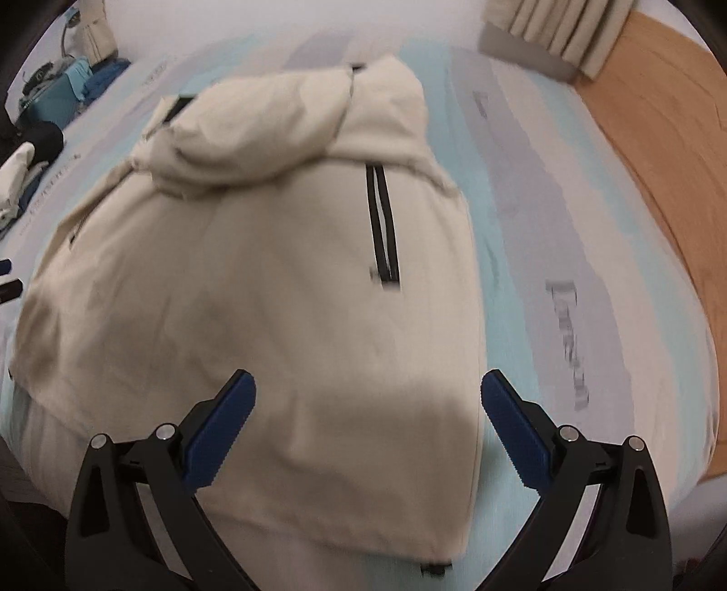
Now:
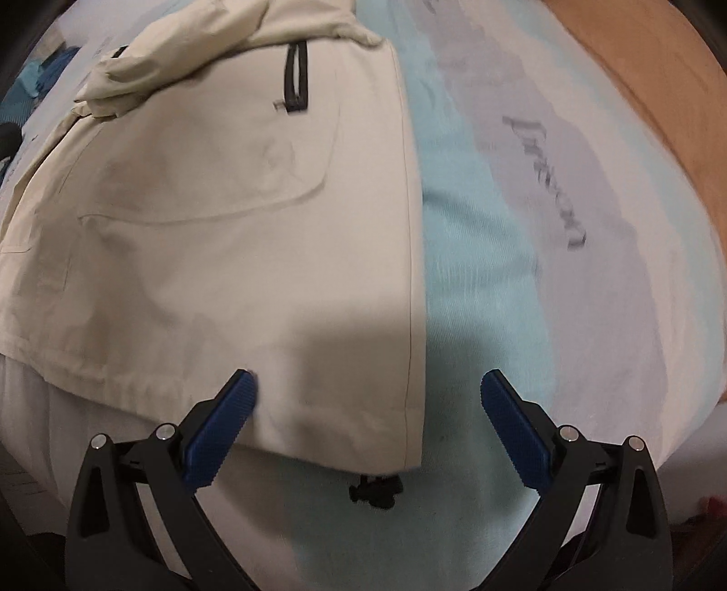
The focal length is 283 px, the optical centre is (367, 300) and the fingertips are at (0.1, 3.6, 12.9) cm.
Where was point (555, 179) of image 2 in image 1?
[576, 349]
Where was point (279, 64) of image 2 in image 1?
[363, 202]
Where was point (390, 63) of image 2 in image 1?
[466, 224]
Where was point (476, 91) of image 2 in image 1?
[527, 247]
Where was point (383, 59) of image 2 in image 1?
[459, 215]
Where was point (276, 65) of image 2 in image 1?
[360, 203]
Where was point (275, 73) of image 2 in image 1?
[362, 218]
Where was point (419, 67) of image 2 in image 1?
[481, 219]
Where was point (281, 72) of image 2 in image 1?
[368, 217]
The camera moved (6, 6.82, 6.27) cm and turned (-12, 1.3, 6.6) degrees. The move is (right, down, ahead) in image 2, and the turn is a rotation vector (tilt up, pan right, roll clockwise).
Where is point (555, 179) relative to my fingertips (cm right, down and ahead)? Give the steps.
Match in image 1: (576, 349)
Lens distortion: too large to triangulate
Depth by eye ≈ 14.8 cm
Right of the camera ≈ 12.8 cm
Down from the camera ≈ -8.2 cm
From the fingertips = (right, down, depth) - fingertips = (12.8, -8.2, 14.8) - (0.1, 3.6, 12.9) = (12.7, -11.8, 1.9) cm
If I closed now, would that point be between the fingertips? no
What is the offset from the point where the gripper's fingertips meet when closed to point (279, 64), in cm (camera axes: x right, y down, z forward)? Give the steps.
Match in image 1: (363, 202)
Lens distortion: too large to triangulate
Depth by eye ≈ 15.0 cm
Right of the camera ≈ -6.7 cm
Down from the camera ≈ -17.8 cm
From the fingertips = (right, down, depth) - fingertips = (-6.7, -17.8, 15.0) - (0.1, 3.6, 12.9) = (-6.8, -21.4, 2.1) cm
If I closed now, would that point be between the fingertips? no
